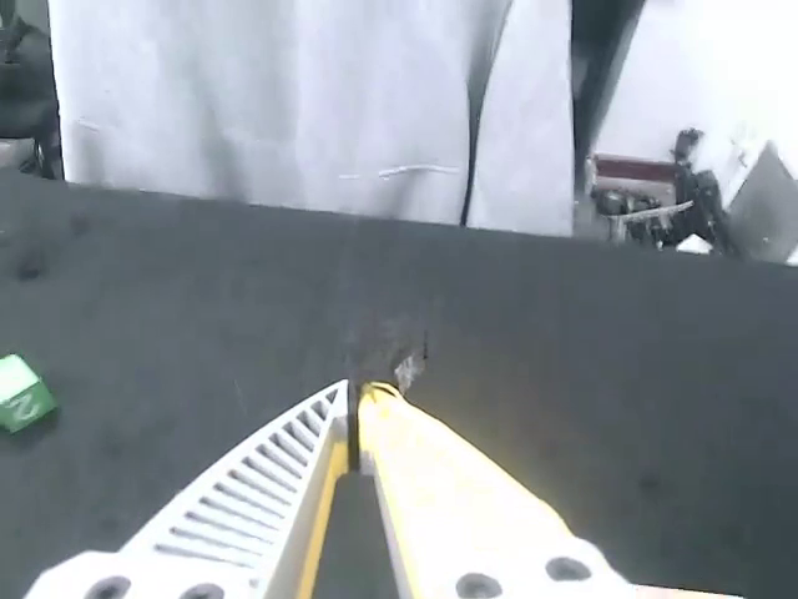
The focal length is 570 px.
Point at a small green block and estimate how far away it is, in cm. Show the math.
Position in the image: (23, 397)
Endpoints: (28, 363), (28, 424)
Size in the image = 424 - 363 = 61 px
Actual size ≈ 4.1 cm
Distance from the camera = focal length · actual size / size in the image = 570 · 4.1 / 61 = 38.3 cm
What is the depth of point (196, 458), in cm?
35.2
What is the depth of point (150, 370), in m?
0.410
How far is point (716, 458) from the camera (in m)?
0.356
